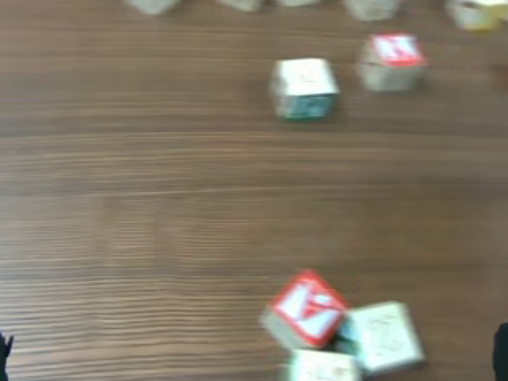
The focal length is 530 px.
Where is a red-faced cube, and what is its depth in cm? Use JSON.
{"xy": [302, 317], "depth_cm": 26.5}
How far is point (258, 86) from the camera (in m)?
0.38
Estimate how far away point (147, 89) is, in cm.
36.5
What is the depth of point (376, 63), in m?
0.38
